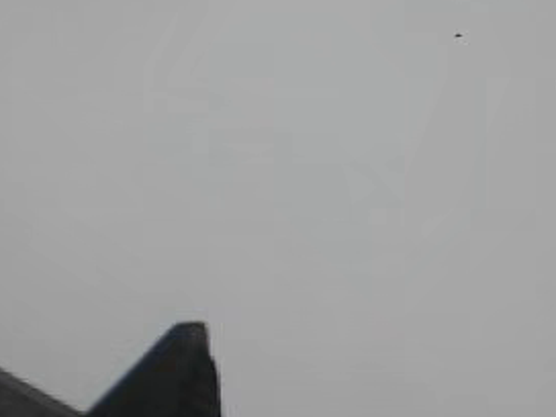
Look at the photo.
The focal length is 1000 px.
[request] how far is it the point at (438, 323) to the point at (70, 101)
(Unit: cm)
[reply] Looks like 20.7 centimeters.
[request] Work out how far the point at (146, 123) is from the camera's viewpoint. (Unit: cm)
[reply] Approximately 46.9 centimeters.
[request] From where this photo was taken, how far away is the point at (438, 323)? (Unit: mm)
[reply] Looks like 390 millimeters.
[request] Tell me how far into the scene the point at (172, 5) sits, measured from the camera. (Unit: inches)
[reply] 20.3 inches from the camera.
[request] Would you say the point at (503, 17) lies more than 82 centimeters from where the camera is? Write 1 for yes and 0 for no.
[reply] 0
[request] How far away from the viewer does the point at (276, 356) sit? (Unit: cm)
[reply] Around 39.1 centimeters.
